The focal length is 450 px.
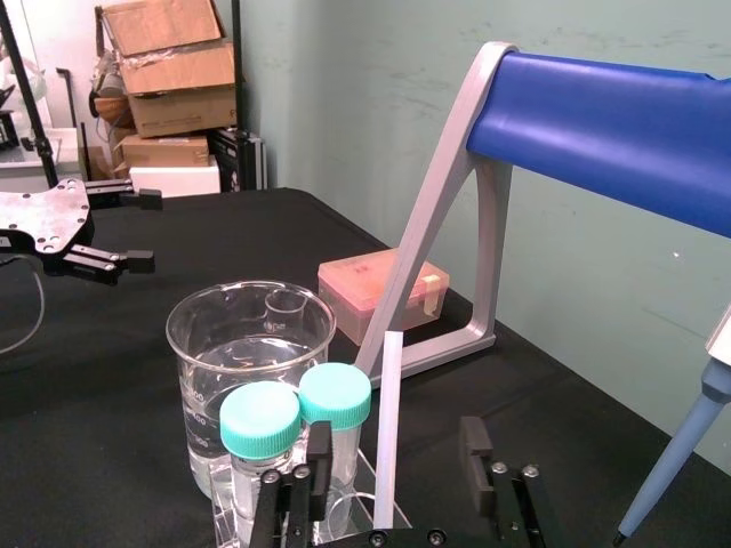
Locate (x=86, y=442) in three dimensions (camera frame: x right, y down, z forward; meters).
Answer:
(-0.202, 0.115, 0.317)

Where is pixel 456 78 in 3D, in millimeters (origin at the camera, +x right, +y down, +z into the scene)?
(163, -384, 846)

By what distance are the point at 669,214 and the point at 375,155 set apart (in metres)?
0.96

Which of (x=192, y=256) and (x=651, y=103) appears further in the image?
(x=192, y=256)

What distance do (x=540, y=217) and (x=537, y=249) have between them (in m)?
0.06

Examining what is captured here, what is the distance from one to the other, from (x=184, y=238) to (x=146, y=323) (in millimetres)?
213

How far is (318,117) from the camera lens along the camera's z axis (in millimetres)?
1351

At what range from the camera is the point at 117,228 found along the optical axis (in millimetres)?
638

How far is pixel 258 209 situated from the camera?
2.463 feet

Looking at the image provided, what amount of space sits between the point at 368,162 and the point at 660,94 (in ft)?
3.20

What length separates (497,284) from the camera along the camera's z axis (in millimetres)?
427

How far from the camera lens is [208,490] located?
0.28 meters

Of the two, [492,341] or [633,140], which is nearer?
[633,140]

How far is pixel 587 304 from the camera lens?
0.70m

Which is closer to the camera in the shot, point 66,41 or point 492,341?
point 492,341

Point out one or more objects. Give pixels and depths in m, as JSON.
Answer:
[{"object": "stirring rod", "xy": [390, 376], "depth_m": 0.173}]

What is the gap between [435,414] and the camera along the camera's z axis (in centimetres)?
37.1

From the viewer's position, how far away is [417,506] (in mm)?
296
